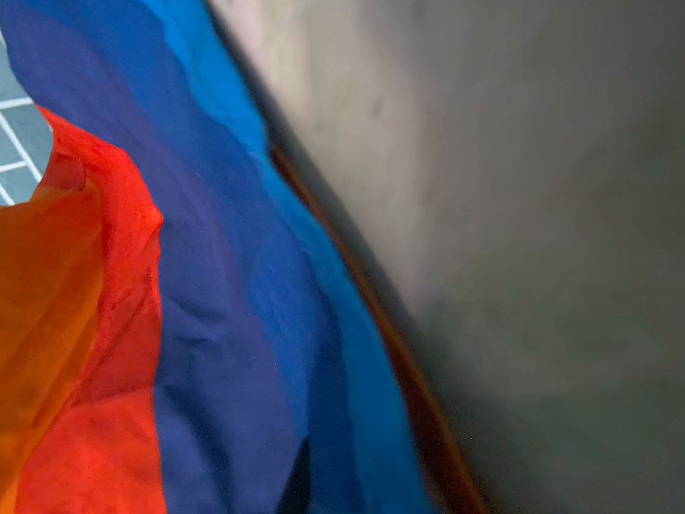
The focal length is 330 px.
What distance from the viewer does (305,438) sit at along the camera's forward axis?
0.083 meters

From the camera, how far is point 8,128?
36.7 cm

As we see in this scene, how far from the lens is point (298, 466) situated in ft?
0.262

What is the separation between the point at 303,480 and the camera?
7.4 cm
